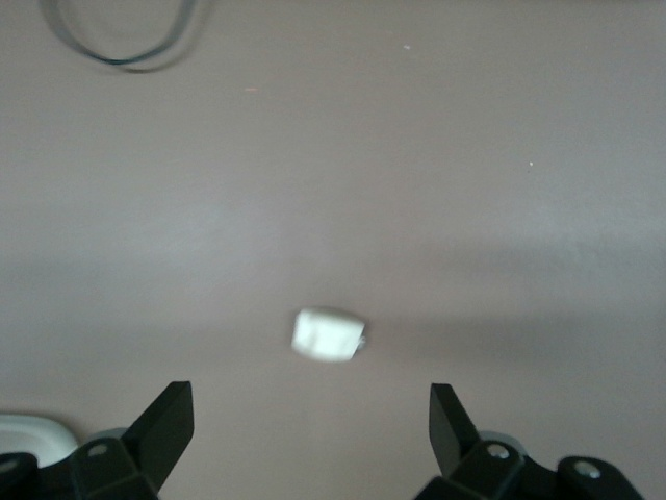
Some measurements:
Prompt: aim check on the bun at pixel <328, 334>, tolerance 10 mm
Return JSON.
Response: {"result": false}

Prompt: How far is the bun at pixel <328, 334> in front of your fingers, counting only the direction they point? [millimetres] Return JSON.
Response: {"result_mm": 209}

